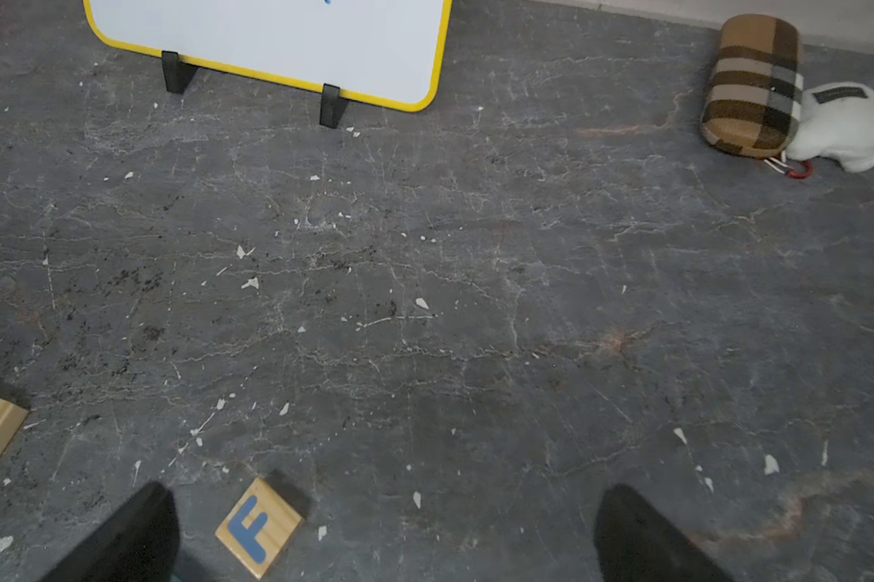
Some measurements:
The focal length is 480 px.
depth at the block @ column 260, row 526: 23.1 centimetres.
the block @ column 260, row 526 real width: 3.0 centimetres.
